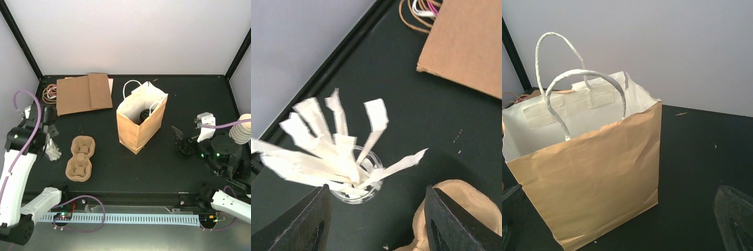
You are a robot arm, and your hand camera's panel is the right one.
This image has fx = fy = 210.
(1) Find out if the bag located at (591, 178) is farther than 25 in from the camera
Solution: no
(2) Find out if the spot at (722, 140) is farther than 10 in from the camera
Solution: yes
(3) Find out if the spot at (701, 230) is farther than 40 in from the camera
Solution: no
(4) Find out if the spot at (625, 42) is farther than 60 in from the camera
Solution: no
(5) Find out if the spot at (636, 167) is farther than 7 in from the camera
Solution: yes
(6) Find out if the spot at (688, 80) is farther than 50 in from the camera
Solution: no
